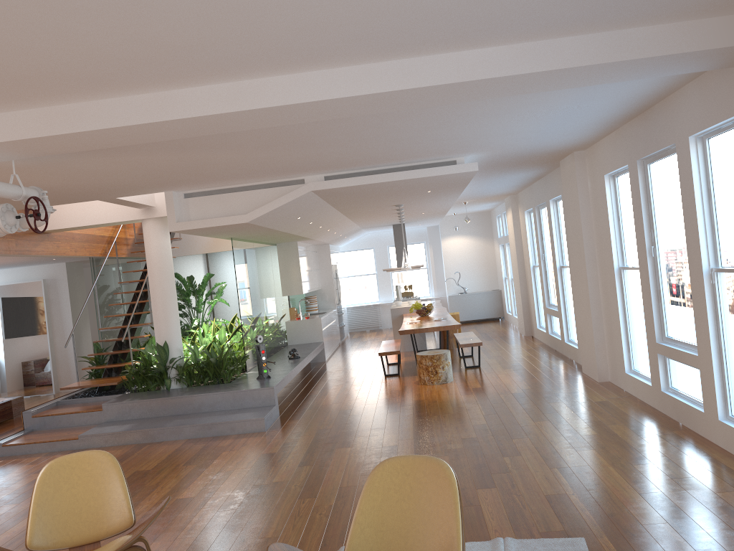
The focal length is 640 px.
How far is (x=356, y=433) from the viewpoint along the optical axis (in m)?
6.34

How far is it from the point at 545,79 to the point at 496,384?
489cm

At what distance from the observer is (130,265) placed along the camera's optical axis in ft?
36.6

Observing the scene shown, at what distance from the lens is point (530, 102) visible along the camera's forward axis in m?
4.70

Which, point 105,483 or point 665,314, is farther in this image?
point 665,314

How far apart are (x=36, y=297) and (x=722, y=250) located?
11.0 metres

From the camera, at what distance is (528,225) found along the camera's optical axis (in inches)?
453

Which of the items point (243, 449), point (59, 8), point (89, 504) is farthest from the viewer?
point (243, 449)

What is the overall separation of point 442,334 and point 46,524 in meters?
8.76

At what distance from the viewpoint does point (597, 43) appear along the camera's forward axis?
3581 mm

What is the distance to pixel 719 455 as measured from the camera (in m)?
4.60

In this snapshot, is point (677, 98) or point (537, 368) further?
point (537, 368)

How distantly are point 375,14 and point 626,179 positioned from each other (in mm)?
4371

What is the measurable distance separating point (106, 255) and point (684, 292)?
8293 millimetres

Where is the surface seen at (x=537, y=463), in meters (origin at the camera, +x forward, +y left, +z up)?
(4.85, -1.30, -1.44)

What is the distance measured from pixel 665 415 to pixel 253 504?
372cm

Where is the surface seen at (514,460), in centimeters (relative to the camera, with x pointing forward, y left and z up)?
(498, -115, -145)

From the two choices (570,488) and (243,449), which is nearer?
(570,488)

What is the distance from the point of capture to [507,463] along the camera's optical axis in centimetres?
493

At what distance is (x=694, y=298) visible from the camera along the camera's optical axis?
4.94 meters

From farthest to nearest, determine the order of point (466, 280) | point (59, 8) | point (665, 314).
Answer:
point (466, 280) → point (665, 314) → point (59, 8)

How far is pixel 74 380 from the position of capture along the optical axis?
38.1ft

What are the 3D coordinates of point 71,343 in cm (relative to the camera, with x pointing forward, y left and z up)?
(1160, 540, -124)
